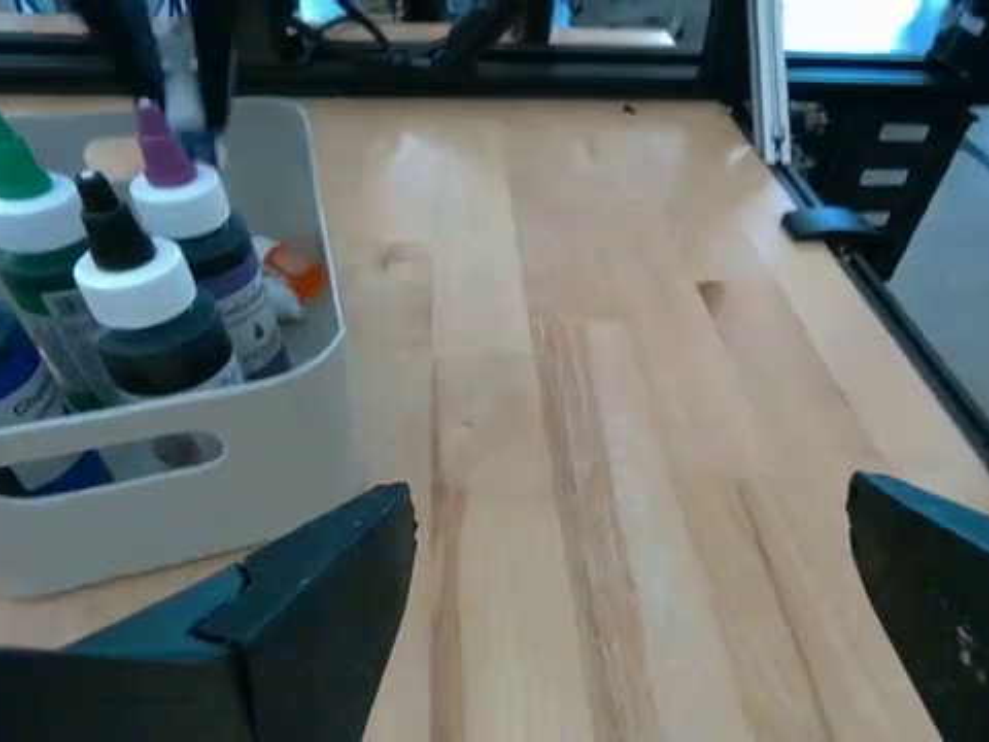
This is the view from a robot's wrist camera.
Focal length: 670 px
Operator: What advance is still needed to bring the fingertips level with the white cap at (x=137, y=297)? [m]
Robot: Approximately 0.082 m.
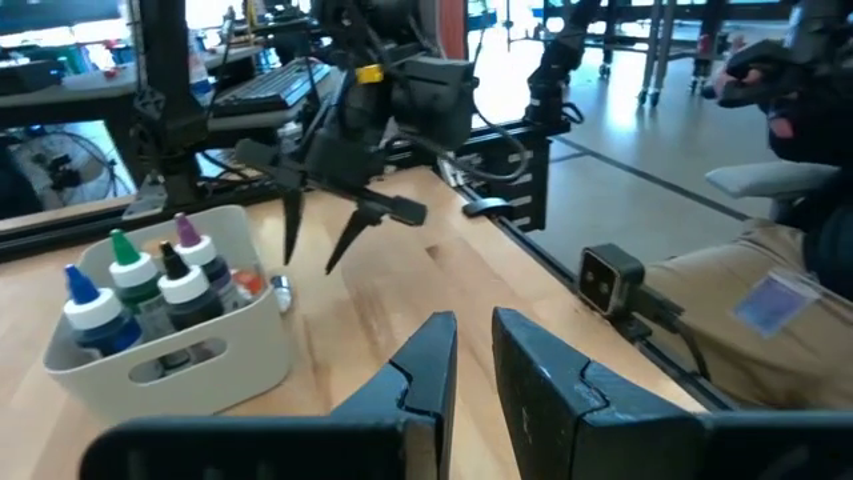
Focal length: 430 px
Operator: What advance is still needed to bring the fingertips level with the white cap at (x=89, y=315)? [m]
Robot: Approximately 0.136 m.
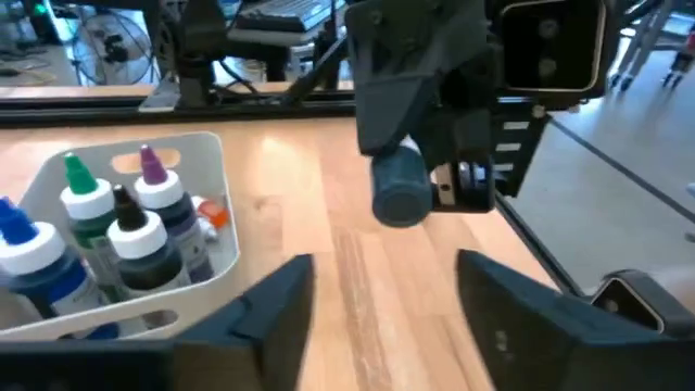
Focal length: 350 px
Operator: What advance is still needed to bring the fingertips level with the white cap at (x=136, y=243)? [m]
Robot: Approximately 0.078 m.
